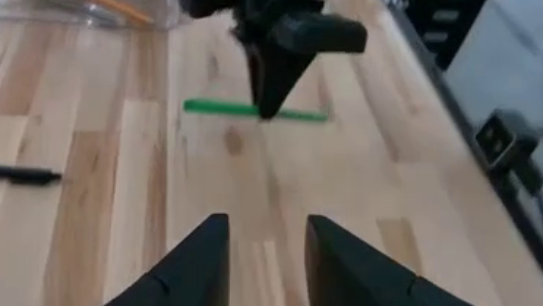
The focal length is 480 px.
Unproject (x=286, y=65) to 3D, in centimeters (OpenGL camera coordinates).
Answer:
(1.1, 7.1, -38.6)

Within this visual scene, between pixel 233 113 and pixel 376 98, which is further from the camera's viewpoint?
pixel 376 98

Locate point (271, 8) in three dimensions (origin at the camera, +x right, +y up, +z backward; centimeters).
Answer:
(-0.1, 10.7, -35.1)

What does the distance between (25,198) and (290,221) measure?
22.0 cm

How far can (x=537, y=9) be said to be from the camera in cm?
280.9

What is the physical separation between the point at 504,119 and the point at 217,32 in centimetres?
33.2

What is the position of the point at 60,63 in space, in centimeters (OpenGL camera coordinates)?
(-22.8, 9.6, -49.3)

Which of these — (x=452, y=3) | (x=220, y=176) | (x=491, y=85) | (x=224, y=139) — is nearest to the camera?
(x=220, y=176)

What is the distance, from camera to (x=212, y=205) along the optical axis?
402 millimetres

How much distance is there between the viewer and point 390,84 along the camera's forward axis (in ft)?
1.880

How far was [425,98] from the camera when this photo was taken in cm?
56.4

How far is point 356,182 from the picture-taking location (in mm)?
453

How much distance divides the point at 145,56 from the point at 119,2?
4.40 inches

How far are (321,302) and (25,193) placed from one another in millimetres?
351

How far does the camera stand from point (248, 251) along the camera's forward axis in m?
0.379

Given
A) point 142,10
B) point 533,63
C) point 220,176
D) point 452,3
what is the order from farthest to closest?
point 533,63 > point 452,3 > point 142,10 > point 220,176

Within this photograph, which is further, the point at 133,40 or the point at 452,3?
the point at 452,3

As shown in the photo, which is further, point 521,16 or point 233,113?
point 521,16

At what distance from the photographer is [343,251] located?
8.6cm

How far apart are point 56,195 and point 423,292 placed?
367 mm

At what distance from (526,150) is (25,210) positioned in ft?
1.462

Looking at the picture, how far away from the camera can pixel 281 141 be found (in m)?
0.472

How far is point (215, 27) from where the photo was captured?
593mm
